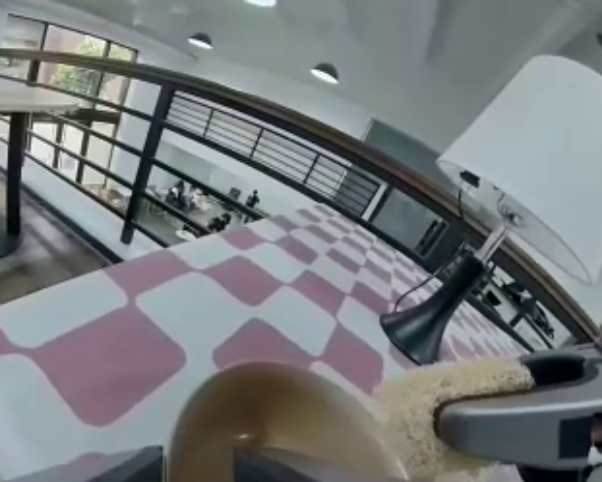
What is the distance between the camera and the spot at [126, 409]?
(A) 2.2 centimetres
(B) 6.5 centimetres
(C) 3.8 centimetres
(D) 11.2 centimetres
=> D
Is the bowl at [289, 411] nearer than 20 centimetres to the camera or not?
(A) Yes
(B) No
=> A
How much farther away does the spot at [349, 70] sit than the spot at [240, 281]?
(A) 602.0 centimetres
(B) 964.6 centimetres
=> A
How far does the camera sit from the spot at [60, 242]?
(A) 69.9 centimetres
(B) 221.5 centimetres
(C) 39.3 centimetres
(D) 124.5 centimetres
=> D
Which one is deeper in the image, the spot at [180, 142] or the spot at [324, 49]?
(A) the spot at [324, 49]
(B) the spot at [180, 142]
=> B
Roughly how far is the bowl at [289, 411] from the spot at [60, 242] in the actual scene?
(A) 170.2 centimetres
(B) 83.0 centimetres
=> A
